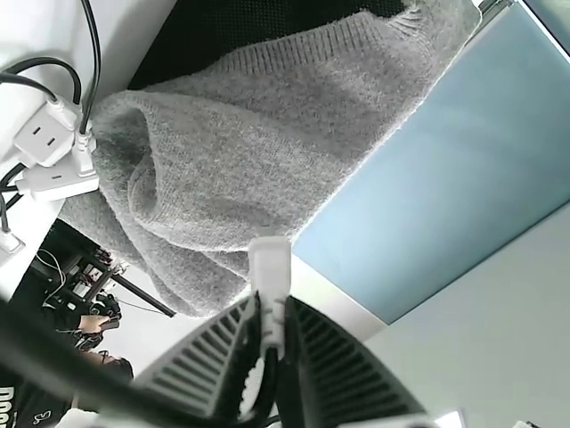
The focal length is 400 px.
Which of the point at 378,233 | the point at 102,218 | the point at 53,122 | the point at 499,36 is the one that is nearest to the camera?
the point at 53,122

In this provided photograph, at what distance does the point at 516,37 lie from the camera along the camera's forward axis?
73.5 centimetres

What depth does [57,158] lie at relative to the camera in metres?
0.21

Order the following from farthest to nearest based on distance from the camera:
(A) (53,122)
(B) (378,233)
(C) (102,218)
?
1. (B) (378,233)
2. (C) (102,218)
3. (A) (53,122)

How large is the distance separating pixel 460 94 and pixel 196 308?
0.70m

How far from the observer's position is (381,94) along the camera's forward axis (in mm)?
263

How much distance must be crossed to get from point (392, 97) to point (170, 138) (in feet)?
0.47

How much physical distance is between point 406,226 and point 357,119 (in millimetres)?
738

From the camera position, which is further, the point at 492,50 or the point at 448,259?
the point at 448,259

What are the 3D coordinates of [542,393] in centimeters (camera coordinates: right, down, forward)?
(46.8, 32.4, 70.8)

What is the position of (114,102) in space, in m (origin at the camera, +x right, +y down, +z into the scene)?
(-0.090, -0.060, 0.226)

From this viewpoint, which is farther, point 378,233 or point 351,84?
point 378,233

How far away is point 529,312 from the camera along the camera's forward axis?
32.12 inches

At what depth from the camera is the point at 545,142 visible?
834 mm

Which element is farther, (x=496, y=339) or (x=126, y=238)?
(x=496, y=339)

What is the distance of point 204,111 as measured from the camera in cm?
24.0

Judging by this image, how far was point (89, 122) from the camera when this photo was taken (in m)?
0.22

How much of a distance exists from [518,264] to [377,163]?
0.39 metres

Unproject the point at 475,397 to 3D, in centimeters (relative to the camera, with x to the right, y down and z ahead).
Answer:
(39.3, 37.2, 80.4)

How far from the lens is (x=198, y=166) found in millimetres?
246

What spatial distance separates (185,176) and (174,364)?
6.37 inches

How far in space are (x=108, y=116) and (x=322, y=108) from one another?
131mm

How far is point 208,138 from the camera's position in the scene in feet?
0.80
